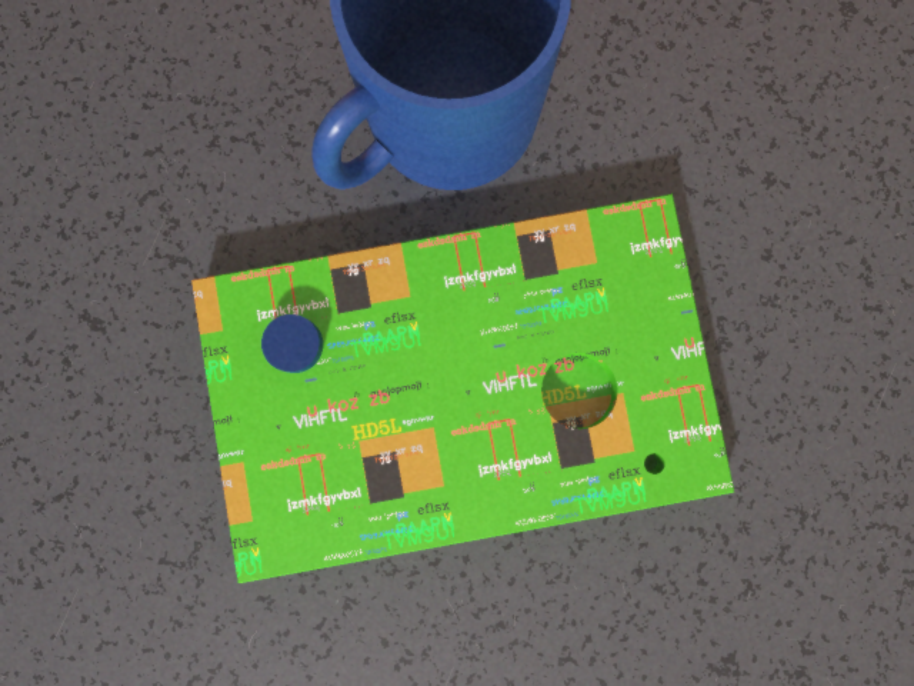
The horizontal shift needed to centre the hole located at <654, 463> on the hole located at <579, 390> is 4.1 centimeters.
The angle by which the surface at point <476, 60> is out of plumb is 90°.
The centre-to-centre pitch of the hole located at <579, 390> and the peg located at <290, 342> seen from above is 11.4 centimeters.
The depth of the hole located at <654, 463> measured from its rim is 1.4 centimeters.
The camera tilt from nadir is 5°.
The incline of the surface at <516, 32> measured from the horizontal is 89°.
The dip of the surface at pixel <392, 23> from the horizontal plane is 89°.
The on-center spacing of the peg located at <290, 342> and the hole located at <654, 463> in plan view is 14.9 centimeters.
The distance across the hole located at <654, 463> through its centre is 0.8 centimeters.
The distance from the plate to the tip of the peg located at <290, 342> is 0.9 centimeters.
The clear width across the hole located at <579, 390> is 3.0 centimeters.
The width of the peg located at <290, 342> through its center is 2.2 centimeters.
